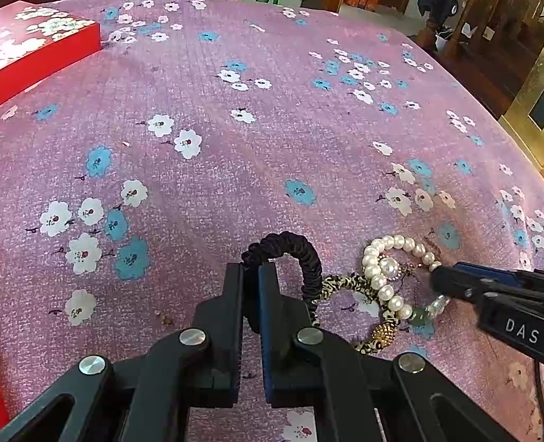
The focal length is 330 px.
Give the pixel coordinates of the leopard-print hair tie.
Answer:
(352, 285)

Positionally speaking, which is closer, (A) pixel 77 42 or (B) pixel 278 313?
(B) pixel 278 313

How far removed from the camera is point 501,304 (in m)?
0.114

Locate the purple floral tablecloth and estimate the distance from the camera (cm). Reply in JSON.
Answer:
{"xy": [254, 111], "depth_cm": 28.2}

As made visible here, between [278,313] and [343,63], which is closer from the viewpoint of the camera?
[278,313]

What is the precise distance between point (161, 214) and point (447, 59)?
3061 mm

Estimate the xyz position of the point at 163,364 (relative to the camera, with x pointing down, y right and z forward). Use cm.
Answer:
(3.6, -2.6, 7.1)

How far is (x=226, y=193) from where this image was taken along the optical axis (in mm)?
220

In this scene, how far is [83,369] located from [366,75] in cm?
43.1

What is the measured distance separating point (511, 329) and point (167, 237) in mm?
190

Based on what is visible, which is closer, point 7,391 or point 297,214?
point 7,391

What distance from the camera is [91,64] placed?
11.12 inches

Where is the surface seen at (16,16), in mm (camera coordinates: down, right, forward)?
(-269, -346, 266)

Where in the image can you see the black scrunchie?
(292, 258)

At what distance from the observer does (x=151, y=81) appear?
28.0cm

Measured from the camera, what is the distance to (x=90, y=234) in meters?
0.177

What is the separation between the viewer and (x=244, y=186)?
22.6 cm

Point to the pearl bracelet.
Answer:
(391, 274)

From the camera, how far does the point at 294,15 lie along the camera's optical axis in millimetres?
475

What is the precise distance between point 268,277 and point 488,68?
118.77 inches

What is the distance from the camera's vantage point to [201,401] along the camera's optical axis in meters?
0.072
